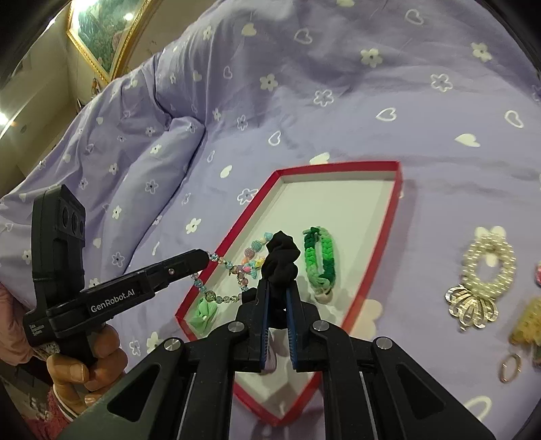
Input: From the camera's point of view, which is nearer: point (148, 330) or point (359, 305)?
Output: Point (359, 305)
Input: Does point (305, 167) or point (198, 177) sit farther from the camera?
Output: Point (198, 177)
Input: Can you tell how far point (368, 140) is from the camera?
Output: 27.3 cm
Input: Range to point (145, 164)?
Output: 55.7 cm
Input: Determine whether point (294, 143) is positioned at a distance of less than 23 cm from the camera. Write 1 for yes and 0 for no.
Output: 0
